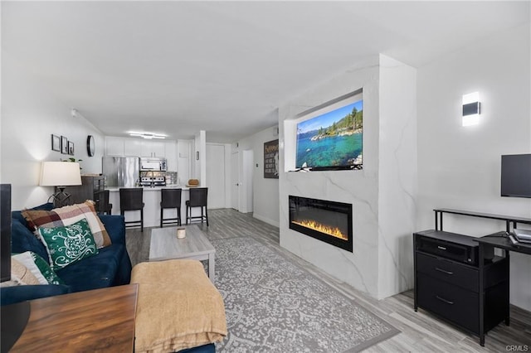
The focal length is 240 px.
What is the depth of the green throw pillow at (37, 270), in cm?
142.6
